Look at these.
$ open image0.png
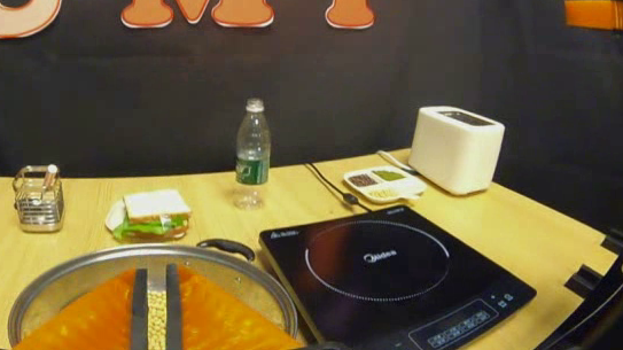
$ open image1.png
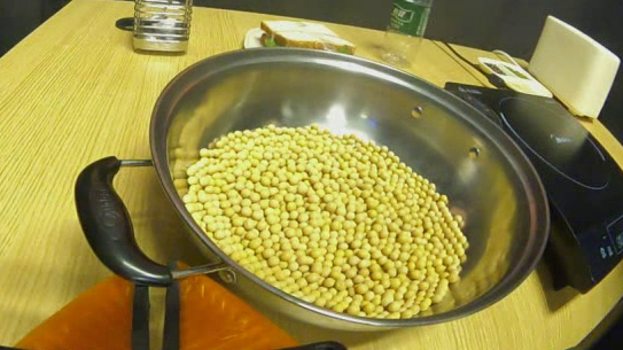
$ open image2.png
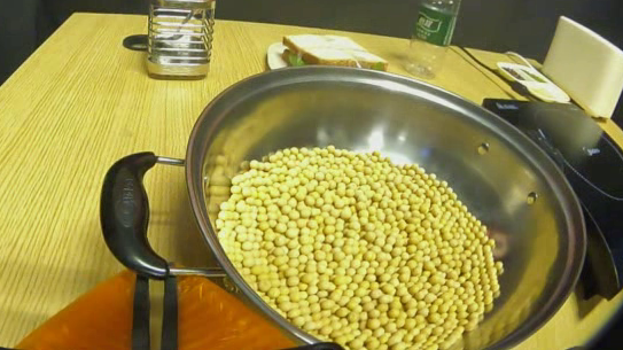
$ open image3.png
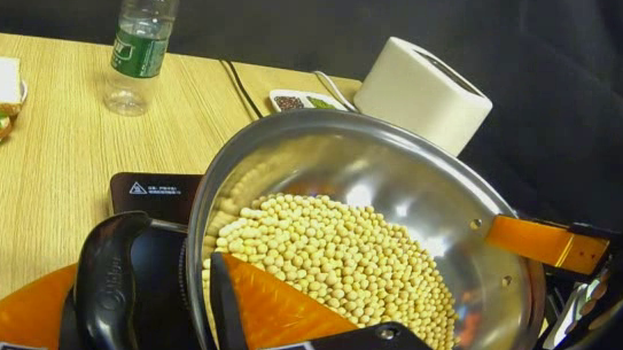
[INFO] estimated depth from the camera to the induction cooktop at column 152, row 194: 26 centimetres
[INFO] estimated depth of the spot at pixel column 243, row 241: 22 centimetres
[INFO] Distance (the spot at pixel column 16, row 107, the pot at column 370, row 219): 34 centimetres
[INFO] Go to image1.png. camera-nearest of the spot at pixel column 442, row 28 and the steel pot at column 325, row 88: The steel pot at column 325, row 88
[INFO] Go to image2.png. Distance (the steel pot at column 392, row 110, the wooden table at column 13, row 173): 33 centimetres
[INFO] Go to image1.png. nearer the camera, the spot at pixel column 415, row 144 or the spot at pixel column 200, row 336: The spot at pixel column 200, row 336
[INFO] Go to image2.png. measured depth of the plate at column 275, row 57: 46 centimetres
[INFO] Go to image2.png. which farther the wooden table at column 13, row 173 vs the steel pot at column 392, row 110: The steel pot
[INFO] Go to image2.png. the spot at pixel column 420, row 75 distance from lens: 56 centimetres
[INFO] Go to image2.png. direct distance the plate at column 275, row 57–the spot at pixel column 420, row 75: 25 centimetres
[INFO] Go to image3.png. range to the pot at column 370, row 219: 30 centimetres
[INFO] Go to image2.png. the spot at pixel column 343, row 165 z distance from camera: 32 centimetres
